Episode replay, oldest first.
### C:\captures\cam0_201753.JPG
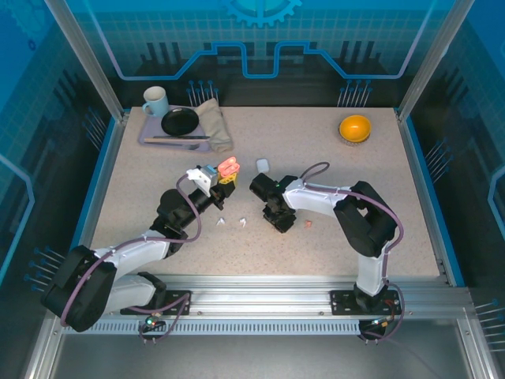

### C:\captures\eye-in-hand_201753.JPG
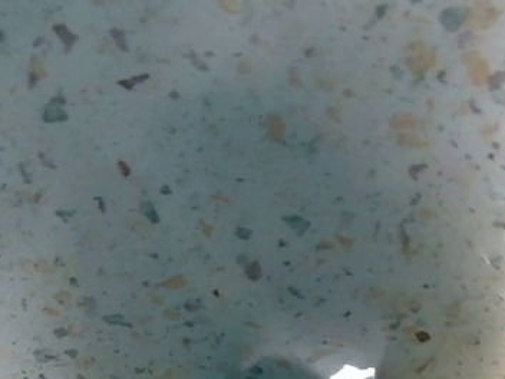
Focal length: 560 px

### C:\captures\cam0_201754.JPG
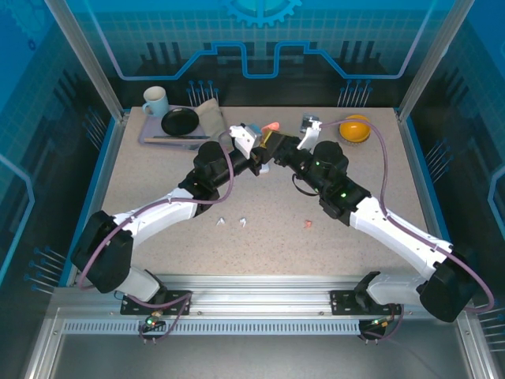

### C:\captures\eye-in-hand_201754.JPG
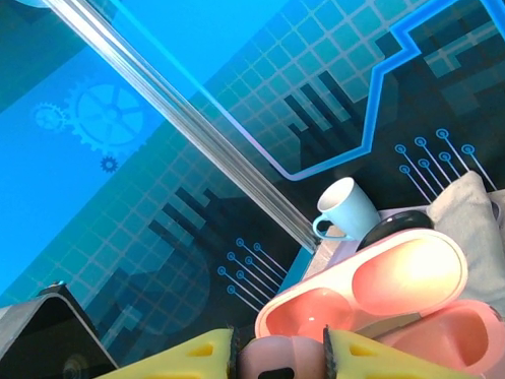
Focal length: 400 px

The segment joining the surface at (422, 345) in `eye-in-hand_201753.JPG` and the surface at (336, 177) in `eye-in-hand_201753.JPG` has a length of 2.9 cm.
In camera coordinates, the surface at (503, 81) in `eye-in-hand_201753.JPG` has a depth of 6.8 cm.
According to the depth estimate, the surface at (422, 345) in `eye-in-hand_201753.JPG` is 8.0 cm from the camera.
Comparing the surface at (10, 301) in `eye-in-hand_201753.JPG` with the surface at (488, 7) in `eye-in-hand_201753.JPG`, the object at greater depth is the surface at (10, 301) in `eye-in-hand_201753.JPG`.
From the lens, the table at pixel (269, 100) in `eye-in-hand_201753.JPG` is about 7.3 cm away.
